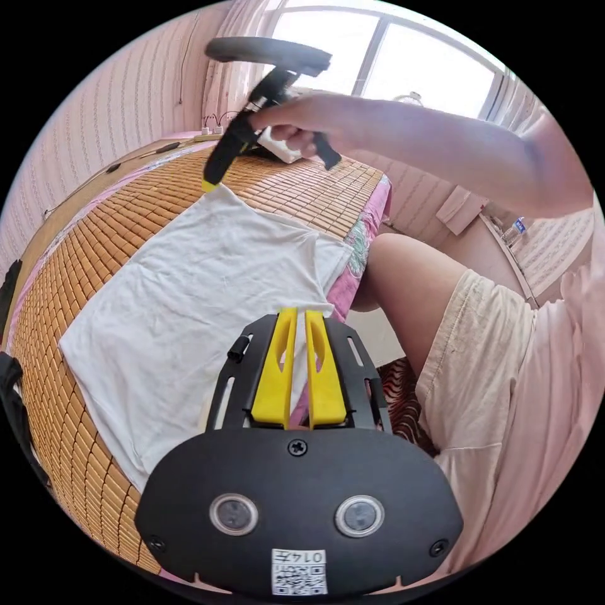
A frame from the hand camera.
depth of the surface at (260, 223) (cm): 30
how much farther the surface at (336, 243) is than the surface at (329, 335) (cm): 22
direct distance the surface at (329, 335)–the surface at (435, 234) (cm): 183
